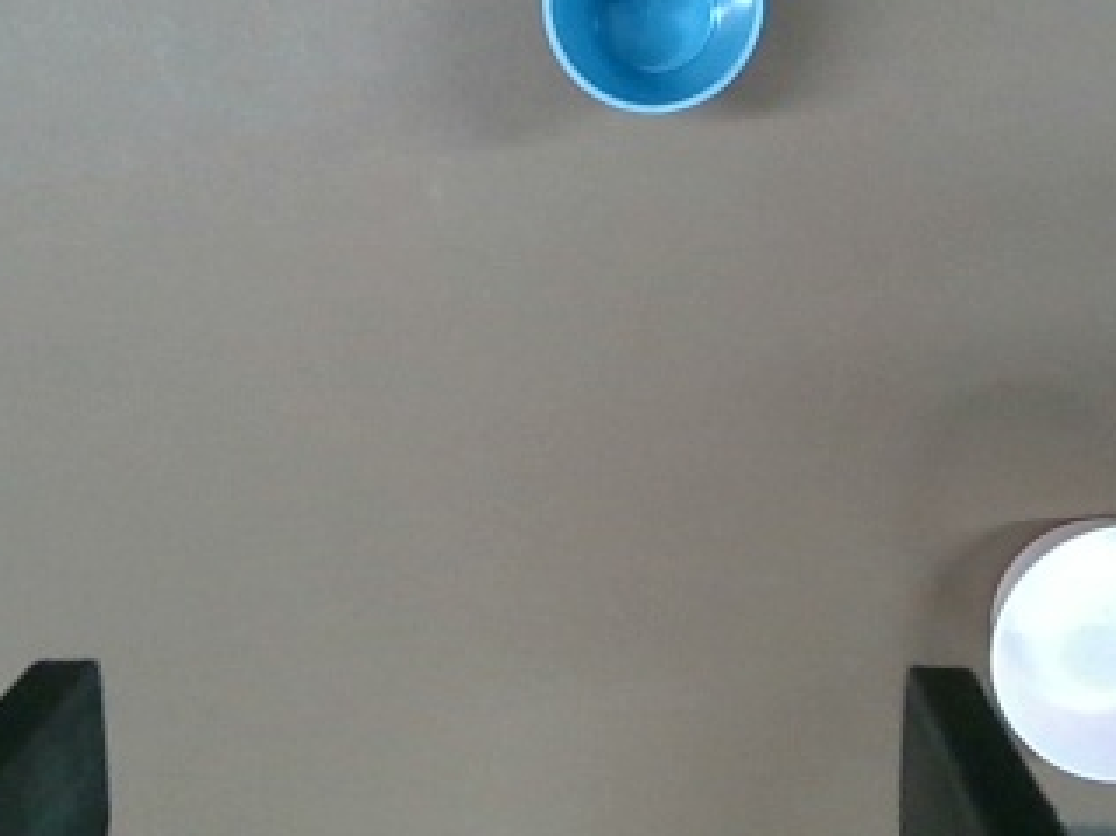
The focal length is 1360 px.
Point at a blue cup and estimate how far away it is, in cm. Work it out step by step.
Location: (652, 1)
Edges: (544, 3), (764, 3)
Span in pixels = 764 - 544 = 220 px
Actual span ≈ 9.0 cm
Distance = focal length * actual span / span in pixels = 1360 * 9.0 / 220 = 55.6 cm
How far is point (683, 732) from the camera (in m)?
0.650
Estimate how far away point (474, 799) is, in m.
0.660
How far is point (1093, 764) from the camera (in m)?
0.624
